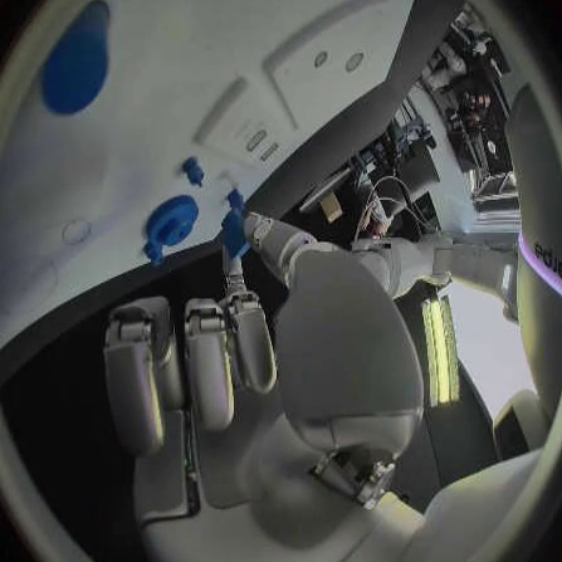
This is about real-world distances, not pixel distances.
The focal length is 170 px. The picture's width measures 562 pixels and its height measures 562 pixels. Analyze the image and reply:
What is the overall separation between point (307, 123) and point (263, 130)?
7.4cm

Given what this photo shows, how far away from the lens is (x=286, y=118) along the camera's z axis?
143mm

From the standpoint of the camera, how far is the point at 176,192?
136mm

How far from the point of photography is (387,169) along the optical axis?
557mm

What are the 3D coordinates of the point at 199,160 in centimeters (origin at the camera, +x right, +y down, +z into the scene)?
(-7.1, -8.5, 12.4)

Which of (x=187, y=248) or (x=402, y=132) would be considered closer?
(x=187, y=248)

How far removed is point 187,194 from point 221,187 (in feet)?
0.17

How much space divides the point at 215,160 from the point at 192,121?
0.05 m

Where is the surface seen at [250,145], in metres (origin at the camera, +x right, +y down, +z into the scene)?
(-0.029, -0.108, 0.147)

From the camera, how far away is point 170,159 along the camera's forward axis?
3.90 inches

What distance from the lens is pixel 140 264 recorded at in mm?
177

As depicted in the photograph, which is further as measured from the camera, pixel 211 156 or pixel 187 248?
pixel 187 248

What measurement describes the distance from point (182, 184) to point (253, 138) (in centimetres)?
7.5

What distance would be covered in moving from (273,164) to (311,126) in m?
0.07

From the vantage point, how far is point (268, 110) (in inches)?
4.64

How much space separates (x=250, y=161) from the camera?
0.17 meters

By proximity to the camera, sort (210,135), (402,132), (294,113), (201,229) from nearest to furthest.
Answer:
(210,135), (294,113), (201,229), (402,132)

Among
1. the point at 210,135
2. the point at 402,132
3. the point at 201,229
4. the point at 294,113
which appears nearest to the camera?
the point at 210,135

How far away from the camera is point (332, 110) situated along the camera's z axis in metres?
0.17

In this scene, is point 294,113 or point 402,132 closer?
point 294,113

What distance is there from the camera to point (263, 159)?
0.18 m

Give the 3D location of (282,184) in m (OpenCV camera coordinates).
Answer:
(0.003, -0.161, 0.330)

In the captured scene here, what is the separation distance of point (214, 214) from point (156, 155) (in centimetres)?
15.3
